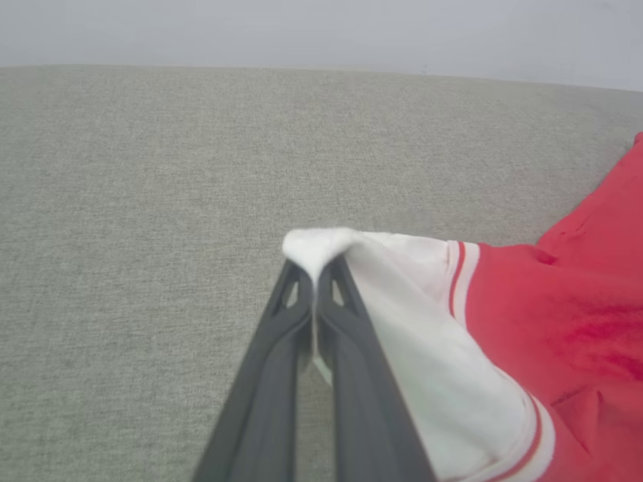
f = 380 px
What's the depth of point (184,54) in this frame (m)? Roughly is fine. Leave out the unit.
0.53

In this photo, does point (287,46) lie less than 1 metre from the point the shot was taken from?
Yep.

